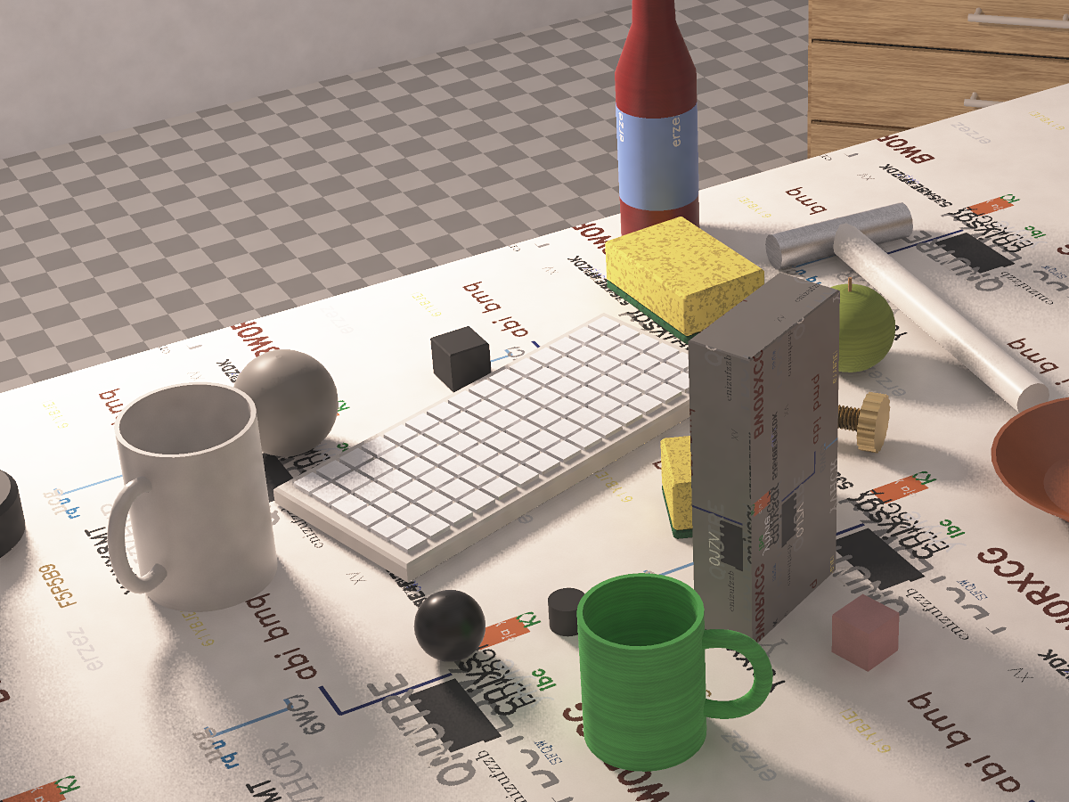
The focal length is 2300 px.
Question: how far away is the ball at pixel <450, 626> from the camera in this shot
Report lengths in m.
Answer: Roughly 1.30 m

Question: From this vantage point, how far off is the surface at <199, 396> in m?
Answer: Roughly 1.40 m

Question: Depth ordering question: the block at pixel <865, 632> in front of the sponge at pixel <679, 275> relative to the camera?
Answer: Yes

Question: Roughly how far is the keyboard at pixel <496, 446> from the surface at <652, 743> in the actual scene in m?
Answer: Roughly 0.32 m

